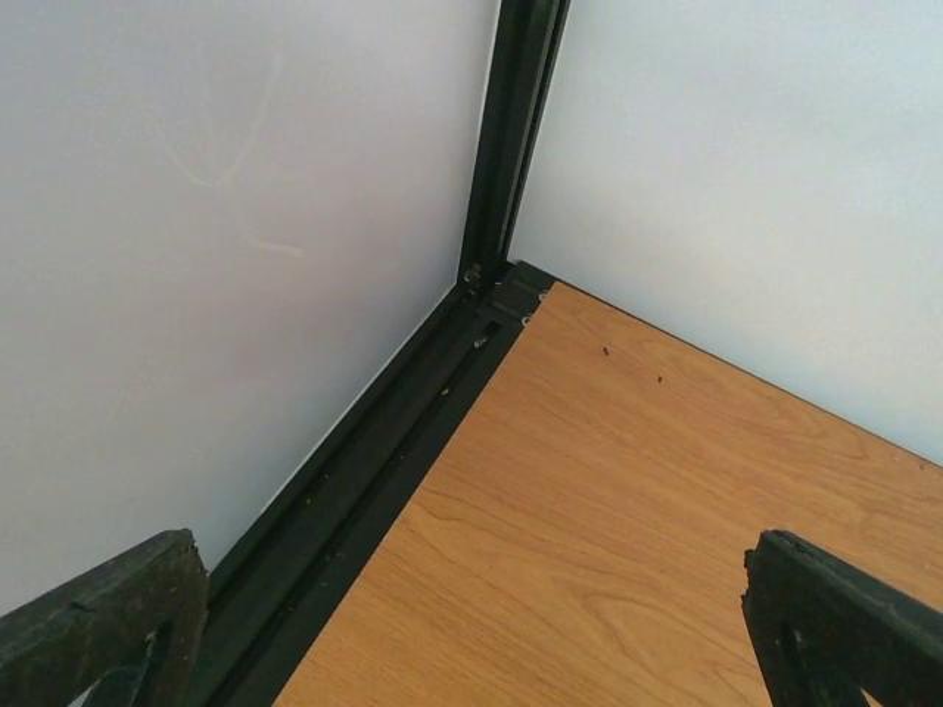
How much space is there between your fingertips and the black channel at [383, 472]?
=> 10.1 in
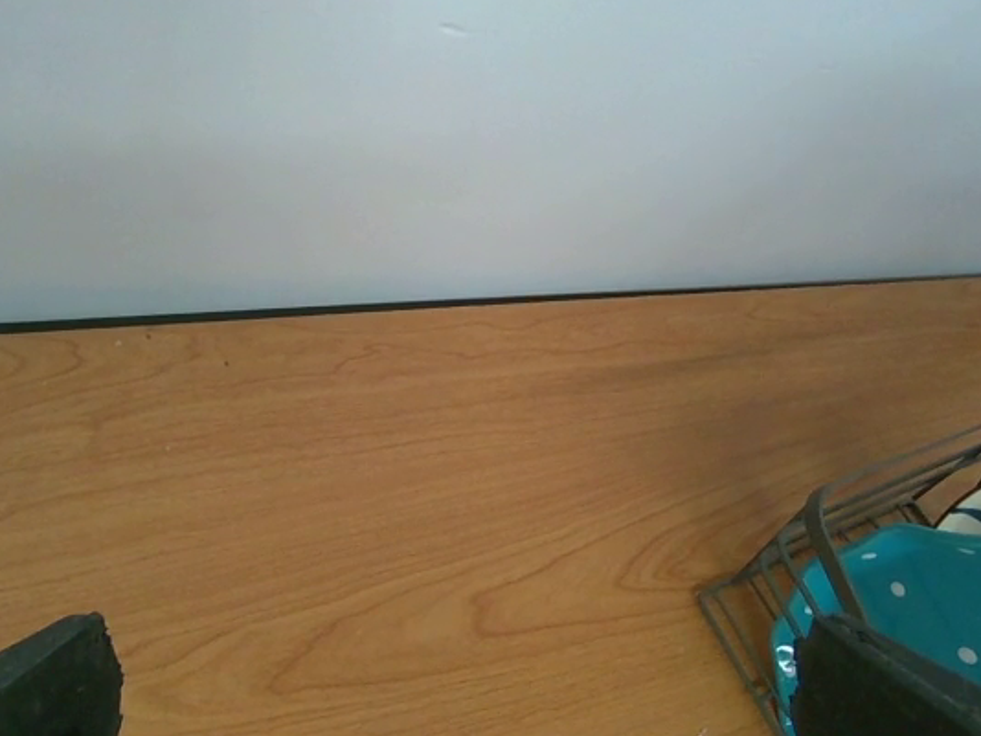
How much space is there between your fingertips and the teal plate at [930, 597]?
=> 12.3 in
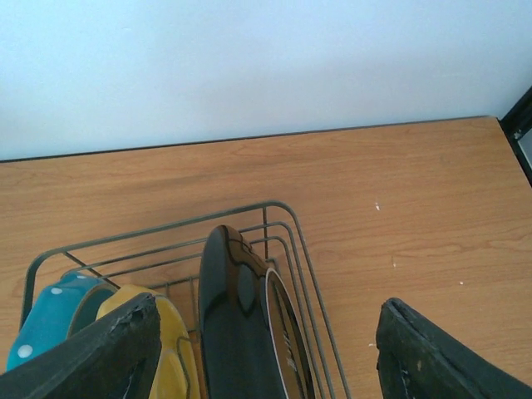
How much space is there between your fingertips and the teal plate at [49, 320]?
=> 7.6 in
